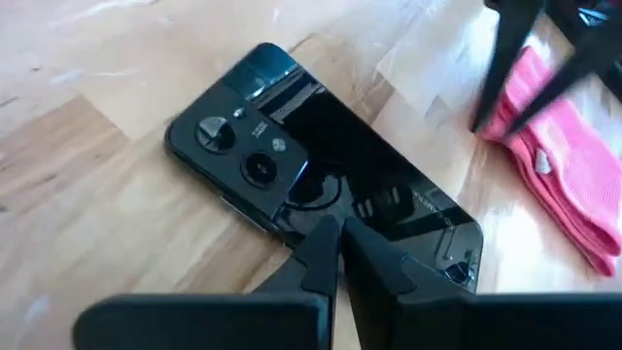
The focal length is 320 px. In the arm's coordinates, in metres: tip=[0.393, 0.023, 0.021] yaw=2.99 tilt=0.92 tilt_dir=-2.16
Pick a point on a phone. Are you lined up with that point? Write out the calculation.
Phone: at (321, 194)
Going straight down, the gripper lands at: (315, 244)
Offset right in the picture ≈ -0.003 m
Offset up in the picture ≈ 0.017 m
Picture right, in the arm's axes = (cos(yaw), sin(yaw)) = (cos(2.99), sin(2.99)) = (-0.989, 0.151)
Picture up, in the arm's axes = (-sin(yaw), cos(yaw)) = (-0.151, -0.989)
Move = offset right × picture right + offset up × picture up = -0.003 × (-0.989, 0.151) + 0.017 × (-0.151, -0.989) = (0.000, -0.017) m
Goal = tip + move = (0.393, 0.023) + (0.000, -0.017) = (0.393, 0.006) m
Length of the move = √(0.000² + (-0.017)²) = 0.017 m
Lined up (within 0.02 m)? 0.017 < 0.02, so yes
